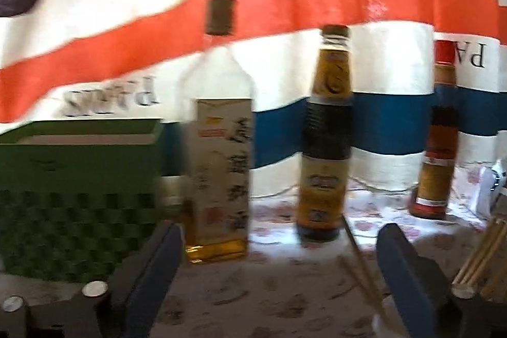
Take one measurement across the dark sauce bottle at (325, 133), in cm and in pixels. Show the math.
True size ≈ 5.6 cm
Edges: (302, 132), (351, 135)
Size in pixels = sqrt((351 - 302)^2 + (135 - 132)^2) = 49 px
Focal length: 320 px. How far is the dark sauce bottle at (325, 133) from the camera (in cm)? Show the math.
Distance = focal length * true size / size in pixels = 320 * 5.6 / 49 = 36.6 cm
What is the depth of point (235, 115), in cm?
28.5
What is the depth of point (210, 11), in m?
0.271
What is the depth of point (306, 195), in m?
0.356
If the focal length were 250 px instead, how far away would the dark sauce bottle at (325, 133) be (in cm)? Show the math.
Distance = focal length * true size / size in pixels = 250 * 5.6 / 49 = 28.6 cm
